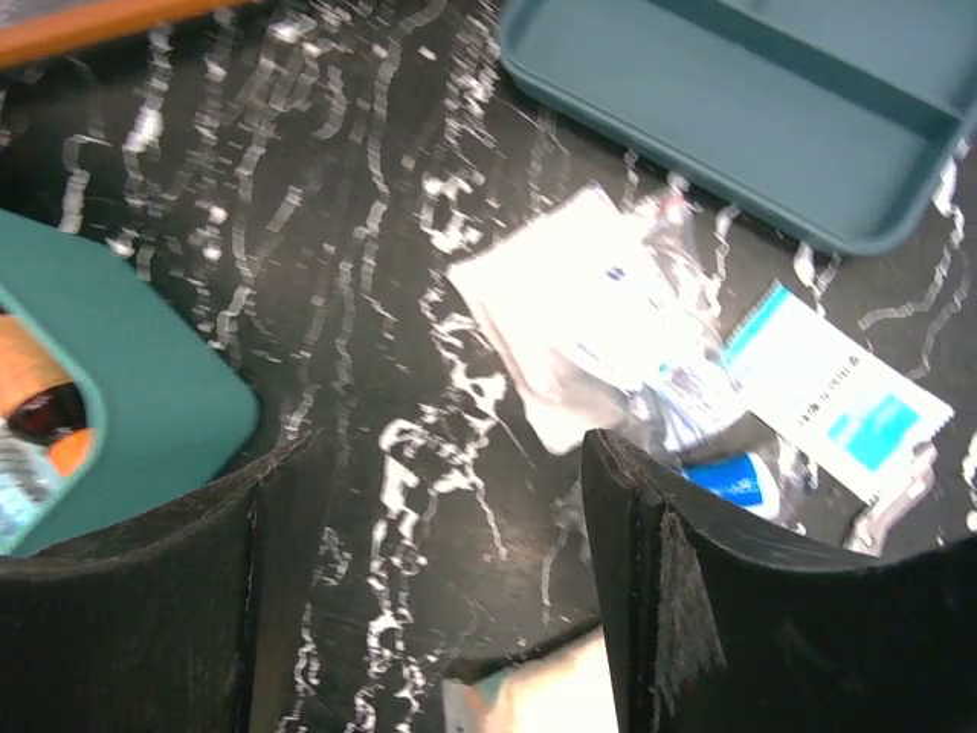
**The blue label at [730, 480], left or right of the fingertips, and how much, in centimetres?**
12 right

